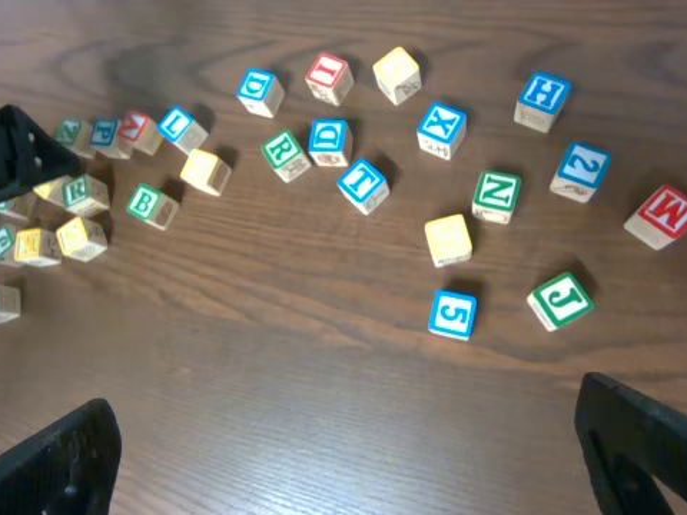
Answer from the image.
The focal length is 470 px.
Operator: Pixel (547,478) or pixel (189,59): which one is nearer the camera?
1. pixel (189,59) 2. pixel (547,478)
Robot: 2.
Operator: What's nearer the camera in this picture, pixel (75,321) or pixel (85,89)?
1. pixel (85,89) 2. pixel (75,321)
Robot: 2.
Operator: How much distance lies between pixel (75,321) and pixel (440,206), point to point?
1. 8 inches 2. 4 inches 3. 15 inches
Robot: 3.
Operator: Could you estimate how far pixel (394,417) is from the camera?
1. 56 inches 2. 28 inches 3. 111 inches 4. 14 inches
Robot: 4.
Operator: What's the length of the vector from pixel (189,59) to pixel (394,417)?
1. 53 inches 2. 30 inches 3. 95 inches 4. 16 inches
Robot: 4.
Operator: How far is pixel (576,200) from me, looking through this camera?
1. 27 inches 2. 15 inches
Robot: 2.
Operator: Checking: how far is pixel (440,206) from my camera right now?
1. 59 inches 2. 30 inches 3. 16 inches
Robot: 3.
